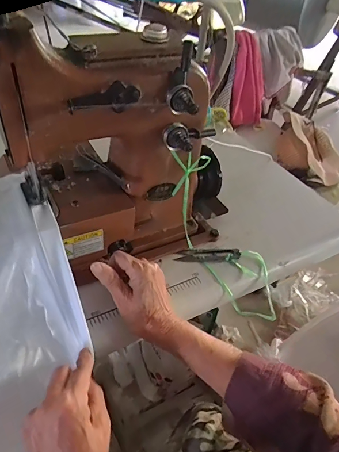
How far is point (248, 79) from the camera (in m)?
1.13
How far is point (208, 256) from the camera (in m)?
0.52
